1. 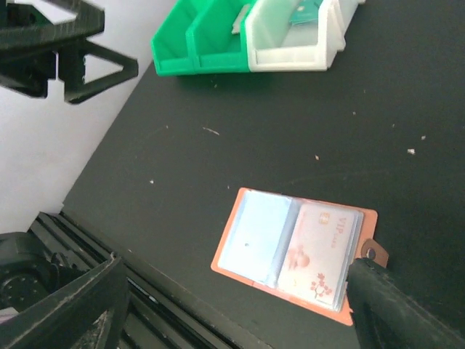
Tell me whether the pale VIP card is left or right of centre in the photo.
right
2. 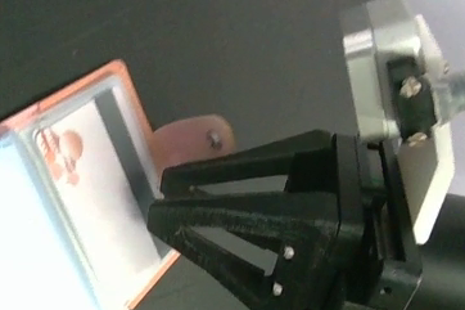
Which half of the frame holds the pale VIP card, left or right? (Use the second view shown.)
left
